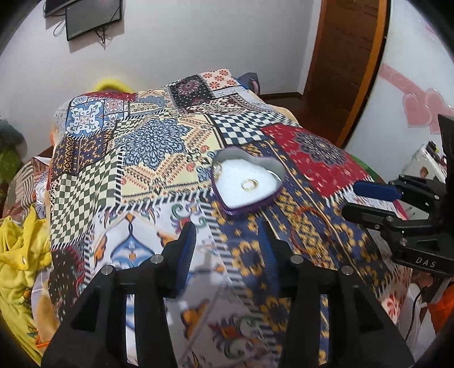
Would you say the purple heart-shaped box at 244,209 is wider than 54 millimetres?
yes
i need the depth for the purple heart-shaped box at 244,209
194 millimetres
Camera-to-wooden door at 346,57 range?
1086 millimetres
